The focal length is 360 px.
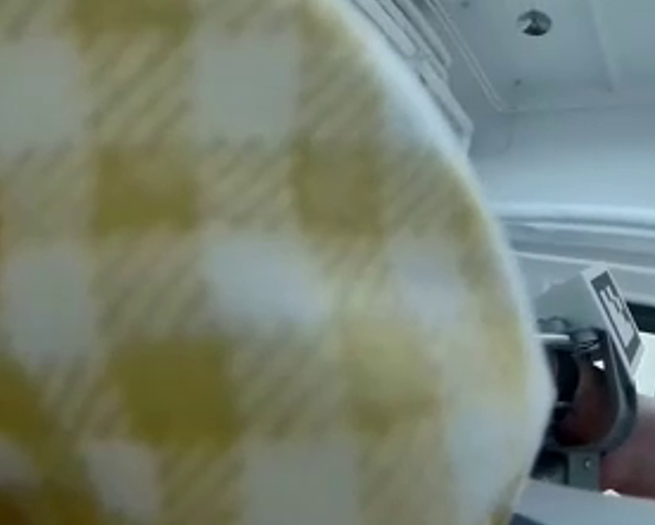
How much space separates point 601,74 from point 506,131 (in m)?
0.875

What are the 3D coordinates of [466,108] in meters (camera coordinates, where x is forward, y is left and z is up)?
(3.048, -1.258, 1.391)

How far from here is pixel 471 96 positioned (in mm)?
2910

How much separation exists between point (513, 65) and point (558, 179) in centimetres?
101.5

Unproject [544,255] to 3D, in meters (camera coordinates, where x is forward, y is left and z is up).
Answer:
(2.433, -1.578, 0.066)

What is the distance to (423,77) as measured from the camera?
7.519 ft

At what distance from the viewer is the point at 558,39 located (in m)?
2.174

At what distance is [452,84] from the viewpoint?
2.857 m

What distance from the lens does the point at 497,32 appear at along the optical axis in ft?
7.780

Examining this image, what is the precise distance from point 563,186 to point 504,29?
1231 mm

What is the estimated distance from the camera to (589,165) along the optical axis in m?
2.268

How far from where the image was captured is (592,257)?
2213 millimetres

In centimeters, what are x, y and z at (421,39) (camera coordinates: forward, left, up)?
(215.1, -63.1, 146.3)

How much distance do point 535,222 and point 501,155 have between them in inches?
35.05

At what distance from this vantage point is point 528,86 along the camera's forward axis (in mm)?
2732

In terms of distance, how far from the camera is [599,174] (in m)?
2.199
